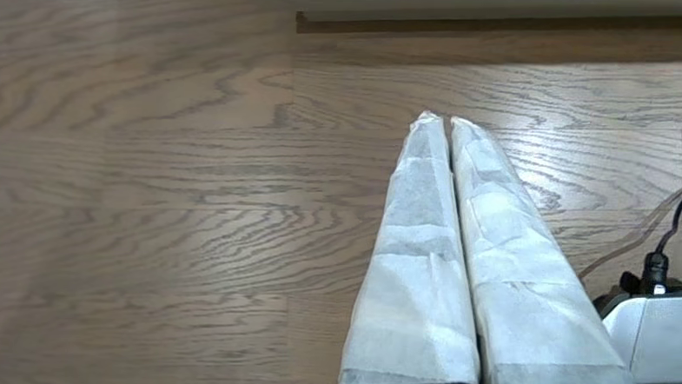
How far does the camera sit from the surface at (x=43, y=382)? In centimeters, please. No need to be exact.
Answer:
92
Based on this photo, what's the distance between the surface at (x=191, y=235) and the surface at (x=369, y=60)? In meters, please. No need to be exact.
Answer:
0.40
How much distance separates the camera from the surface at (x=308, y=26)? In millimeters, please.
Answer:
937
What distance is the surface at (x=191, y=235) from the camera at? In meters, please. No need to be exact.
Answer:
0.92
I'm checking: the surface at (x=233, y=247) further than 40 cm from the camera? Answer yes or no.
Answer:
yes
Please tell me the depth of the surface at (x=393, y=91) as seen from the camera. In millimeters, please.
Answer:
908
